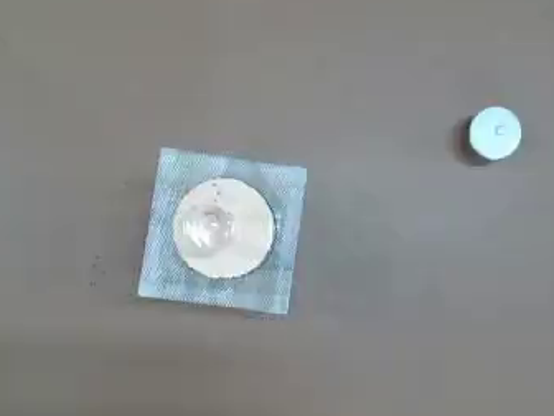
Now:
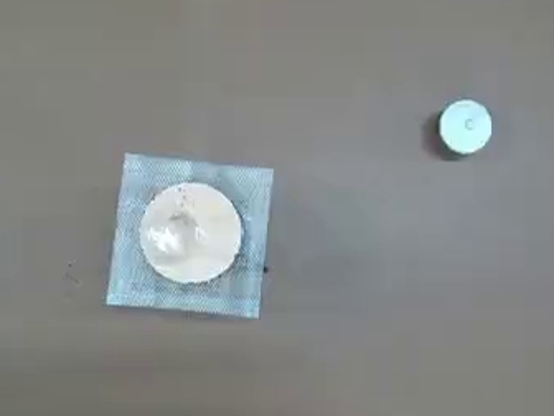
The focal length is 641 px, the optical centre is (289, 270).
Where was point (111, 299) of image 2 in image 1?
[142, 292]
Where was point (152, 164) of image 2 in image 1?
[187, 158]
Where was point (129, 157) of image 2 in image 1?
[165, 151]
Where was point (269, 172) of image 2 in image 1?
[303, 171]
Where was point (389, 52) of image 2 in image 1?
[422, 56]
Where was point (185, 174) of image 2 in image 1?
[220, 169]
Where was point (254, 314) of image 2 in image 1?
[283, 312]
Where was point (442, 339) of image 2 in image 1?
[464, 343]
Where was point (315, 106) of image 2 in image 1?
[346, 107]
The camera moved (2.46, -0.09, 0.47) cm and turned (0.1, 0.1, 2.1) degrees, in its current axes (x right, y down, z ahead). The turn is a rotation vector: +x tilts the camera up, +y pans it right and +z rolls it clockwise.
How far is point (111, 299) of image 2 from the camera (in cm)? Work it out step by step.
Match in image 1: (142, 292)
Lens distortion: small
Without the rotation = (142, 292) rotated by (-0.1, -0.1, -2.1) degrees = (142, 299)
Shift in x = 142 - 111 = 31 px
Pixels from centre = 142 - 289 = -147 px
Depth = (focal length * move right - pixels from centre * move ahead) / shift = (641 * 2.46 - (-147) * 0.47) / 31 = (1576.86 - (-69.09)) / 31 = 1645.95 / 31 = 53.1 cm
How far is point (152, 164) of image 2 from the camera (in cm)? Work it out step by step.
Match in image 1: (187, 158)
Lens distortion: small
Without the rotation = (187, 158) rotated by (-0.1, -0.1, -2.1) degrees = (182, 163)
Shift in x = 182 - 152 = 30 px
Pixels from centre = 182 - 289 = -107 px
Depth = (focal length * move right - pixels from centre * move ahead) / shift = (641 * 2.46 - (-107) * 0.47) / 30 = (1576.86 - (-50.29)) / 30 = 1627.15 / 30 = 54.2 cm
